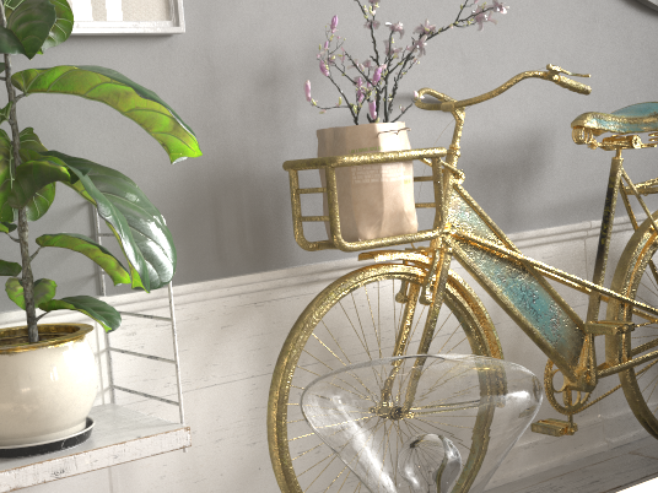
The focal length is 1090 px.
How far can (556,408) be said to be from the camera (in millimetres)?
2580

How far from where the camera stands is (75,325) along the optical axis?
1837 millimetres

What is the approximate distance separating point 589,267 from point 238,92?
1.15 metres

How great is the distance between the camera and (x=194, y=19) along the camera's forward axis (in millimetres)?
2169

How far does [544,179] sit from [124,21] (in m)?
1.23

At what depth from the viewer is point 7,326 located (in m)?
1.92

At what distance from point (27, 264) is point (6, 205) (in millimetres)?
191

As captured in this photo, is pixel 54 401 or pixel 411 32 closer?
pixel 54 401

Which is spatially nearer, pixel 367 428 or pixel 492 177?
pixel 367 428

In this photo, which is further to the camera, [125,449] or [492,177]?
[492,177]

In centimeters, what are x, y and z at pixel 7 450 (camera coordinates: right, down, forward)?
(-50, 32, 168)

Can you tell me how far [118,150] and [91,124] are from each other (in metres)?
0.07

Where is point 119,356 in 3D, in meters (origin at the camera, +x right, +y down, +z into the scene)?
(-0.40, 0.21, 2.08)

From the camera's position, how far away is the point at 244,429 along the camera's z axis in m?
2.25

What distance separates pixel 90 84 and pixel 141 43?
14.7 inches

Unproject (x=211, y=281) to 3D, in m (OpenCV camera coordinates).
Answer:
(-0.24, 0.07, 2.17)

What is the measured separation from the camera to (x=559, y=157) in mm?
2830

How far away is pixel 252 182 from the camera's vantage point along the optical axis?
7.42 feet

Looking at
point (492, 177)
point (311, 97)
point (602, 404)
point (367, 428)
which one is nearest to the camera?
point (367, 428)

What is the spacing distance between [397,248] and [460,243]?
0.20 m

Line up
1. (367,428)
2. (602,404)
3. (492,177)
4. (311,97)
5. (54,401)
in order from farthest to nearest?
(602,404)
(492,177)
(311,97)
(367,428)
(54,401)

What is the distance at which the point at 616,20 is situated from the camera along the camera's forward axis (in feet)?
9.73

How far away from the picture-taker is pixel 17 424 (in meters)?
1.68
